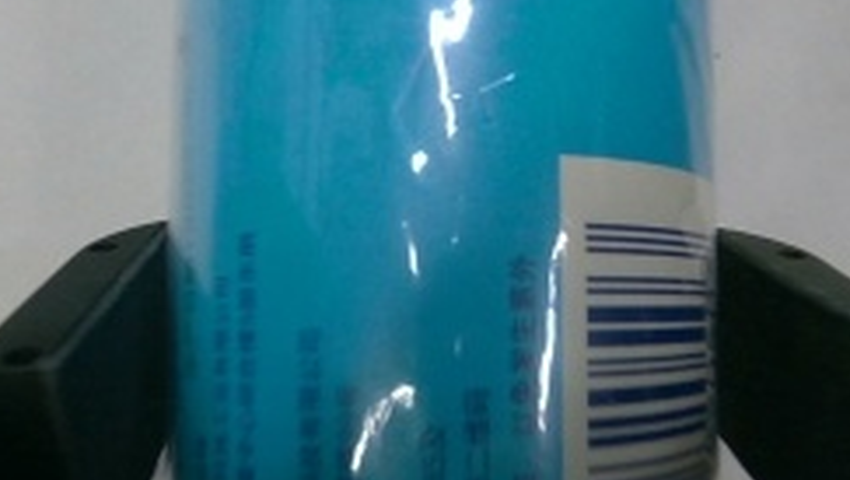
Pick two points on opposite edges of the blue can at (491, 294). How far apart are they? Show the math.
True size ≈ 5.3 cm
Endpoints: (180, 294), (708, 294)
Apparent size = 708 − 180 = 528 px
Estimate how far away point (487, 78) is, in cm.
6.6
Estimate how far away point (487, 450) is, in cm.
6.5
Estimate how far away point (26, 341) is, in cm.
7.2
